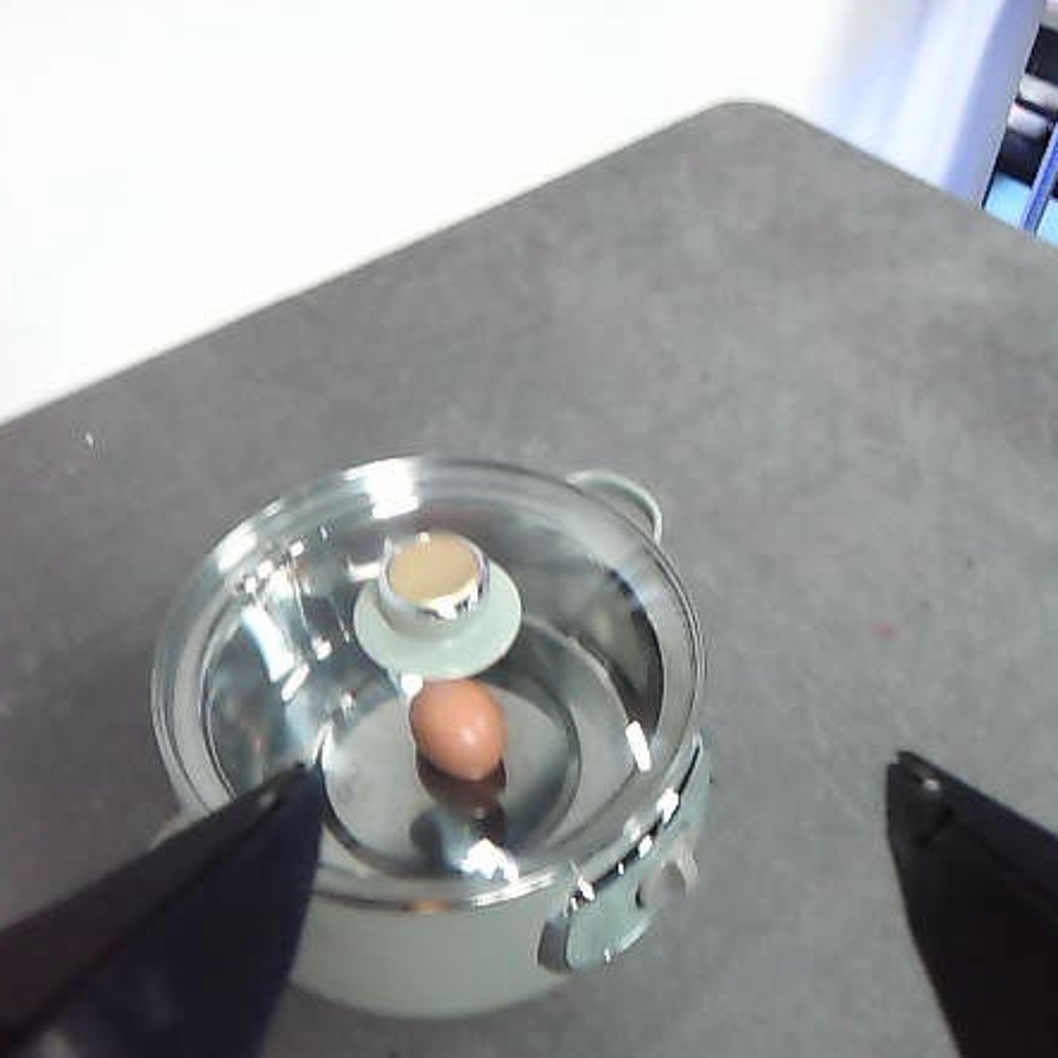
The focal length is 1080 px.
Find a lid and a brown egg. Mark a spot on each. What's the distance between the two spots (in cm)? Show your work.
Lid: at (397, 574), depth ≈ 44.8 cm
Brown egg: at (454, 715), depth ≈ 52.9 cm
Offset across the image ≈ 7.0 cm
Depth offset = 52.9 − 44.8 = 8.1 cm
Straight-line distance = √(offset across the image² + depth offset²) = √(7.0² + 8.1²) = 10.7 cm
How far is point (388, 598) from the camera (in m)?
0.443
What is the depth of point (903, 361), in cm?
86.0
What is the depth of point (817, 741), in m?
0.628
